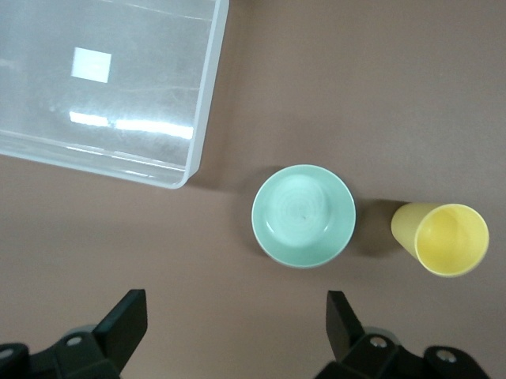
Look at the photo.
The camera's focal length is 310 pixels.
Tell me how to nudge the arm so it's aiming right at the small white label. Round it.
19cm to the left; 20cm up
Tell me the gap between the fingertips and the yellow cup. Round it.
32cm
